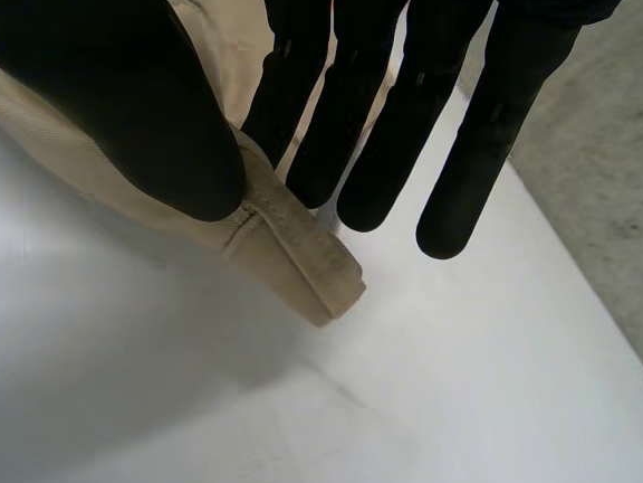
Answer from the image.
The range from the camera to pixel (602, 151) is 56.4 cm.
Checking pixel (612, 123) against pixel (457, 386), the farther from the camera turns out to be pixel (612, 123).
Pixel (366, 419) sits 21.4 cm from the camera.
From the lens, pixel (265, 91) is about 13.7 cm away.
The distance from the camera to pixel (441, 333) is 28.1 cm.
From the lens, pixel (639, 419) is about 43.1 cm away.
From pixel (639, 419) to pixel (441, 333) it is 29.8 cm.
